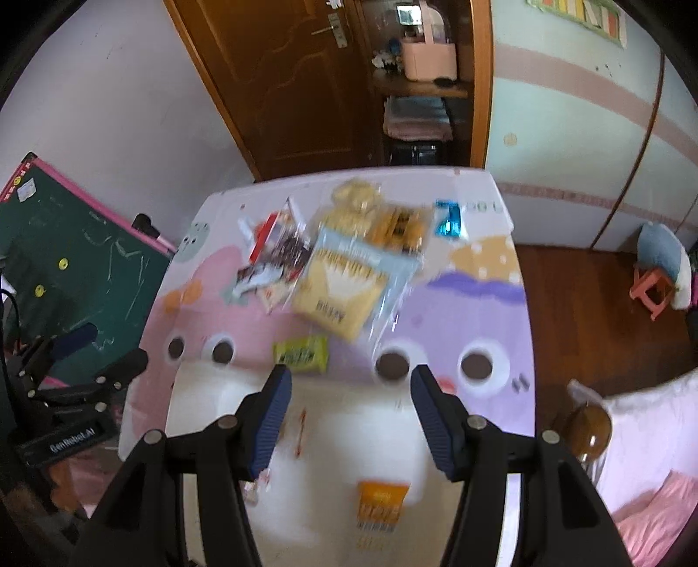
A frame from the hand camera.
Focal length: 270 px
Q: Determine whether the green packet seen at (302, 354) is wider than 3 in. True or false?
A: False.
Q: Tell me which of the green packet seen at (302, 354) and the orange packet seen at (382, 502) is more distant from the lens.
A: Probably the green packet.
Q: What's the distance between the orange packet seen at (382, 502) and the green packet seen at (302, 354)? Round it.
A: Estimated: 20 cm.
